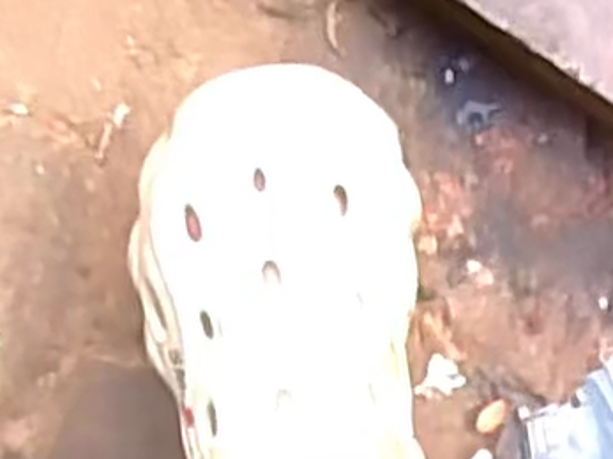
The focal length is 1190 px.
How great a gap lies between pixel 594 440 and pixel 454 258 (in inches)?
4.18

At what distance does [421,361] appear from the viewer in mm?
544

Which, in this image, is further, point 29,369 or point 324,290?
point 29,369

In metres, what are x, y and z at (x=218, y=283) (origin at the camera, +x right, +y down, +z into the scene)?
(-0.032, 0.020, 0.448)

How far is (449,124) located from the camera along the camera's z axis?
1.774 ft

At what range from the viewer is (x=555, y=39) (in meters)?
0.475

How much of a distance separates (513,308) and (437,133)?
8.7 cm

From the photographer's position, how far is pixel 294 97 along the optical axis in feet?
1.443

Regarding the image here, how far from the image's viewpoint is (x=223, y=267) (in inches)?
17.53

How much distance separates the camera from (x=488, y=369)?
54.1 centimetres

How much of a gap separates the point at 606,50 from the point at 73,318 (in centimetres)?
27.1

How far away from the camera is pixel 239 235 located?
1.439ft

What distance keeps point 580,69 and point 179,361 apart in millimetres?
197

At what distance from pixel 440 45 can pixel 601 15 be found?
0.287 feet

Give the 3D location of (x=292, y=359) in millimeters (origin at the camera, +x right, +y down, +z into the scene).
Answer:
(-5, 48, 444)

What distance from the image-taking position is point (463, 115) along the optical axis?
0.539 m

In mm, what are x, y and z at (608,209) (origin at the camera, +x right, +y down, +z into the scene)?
(137, -10, 534)

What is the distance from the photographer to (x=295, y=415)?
44.2 centimetres

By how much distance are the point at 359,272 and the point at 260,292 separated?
3.7 cm
